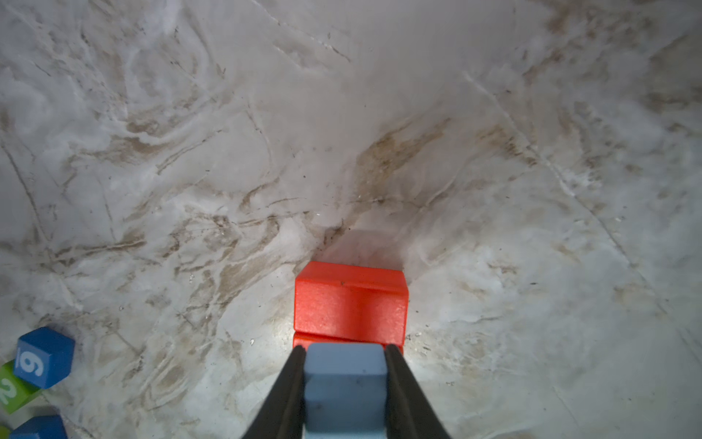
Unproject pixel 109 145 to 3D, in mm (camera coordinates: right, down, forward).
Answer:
(-161, -46, 166)

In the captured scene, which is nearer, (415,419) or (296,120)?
(415,419)

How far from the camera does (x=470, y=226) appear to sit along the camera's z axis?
0.470ft

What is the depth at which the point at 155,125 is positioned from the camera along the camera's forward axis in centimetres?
16.0

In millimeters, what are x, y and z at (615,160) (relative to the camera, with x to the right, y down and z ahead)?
(142, -28, 130)

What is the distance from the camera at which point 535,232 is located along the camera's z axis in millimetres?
139

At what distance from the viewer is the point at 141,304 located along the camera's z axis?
18.0cm

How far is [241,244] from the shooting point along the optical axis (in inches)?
6.43

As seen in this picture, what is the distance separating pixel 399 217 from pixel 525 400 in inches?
5.21

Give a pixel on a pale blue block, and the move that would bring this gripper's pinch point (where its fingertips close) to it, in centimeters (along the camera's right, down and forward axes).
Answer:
(344, 383), offset (0.0, 0.1, -1.3)

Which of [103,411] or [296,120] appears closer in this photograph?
[296,120]

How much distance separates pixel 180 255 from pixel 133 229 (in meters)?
0.038

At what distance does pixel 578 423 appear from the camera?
0.150m

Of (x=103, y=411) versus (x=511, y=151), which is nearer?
(x=511, y=151)

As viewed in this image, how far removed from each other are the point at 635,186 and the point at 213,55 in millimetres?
247

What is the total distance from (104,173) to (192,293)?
9.8cm

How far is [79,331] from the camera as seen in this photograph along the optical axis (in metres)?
0.190

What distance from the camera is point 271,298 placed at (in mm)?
165
